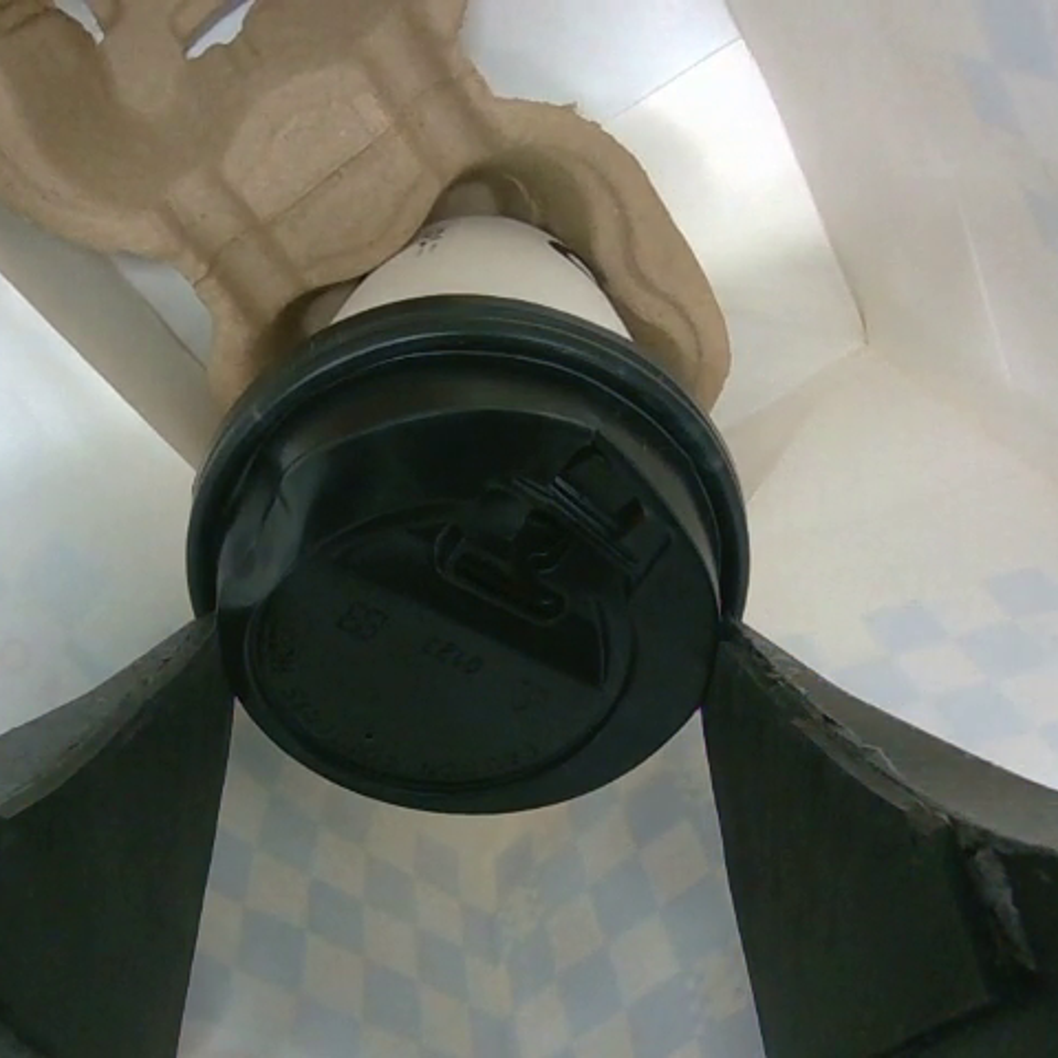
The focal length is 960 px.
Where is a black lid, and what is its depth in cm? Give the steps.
Position in the image: (472, 538)
Opposite edges: (219, 440), (710, 665)
Size in the image = √((710 - 219)² + (665 - 440)²) = 540 px
Actual size ≈ 7.8 cm
Depth = focal length × actual size / size in the image = 960 × 7.8 / 540 = 13.9 cm
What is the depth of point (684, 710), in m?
0.141
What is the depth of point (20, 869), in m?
0.077
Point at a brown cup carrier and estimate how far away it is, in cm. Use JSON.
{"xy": [252, 164], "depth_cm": 19.1}
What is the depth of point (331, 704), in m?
0.138
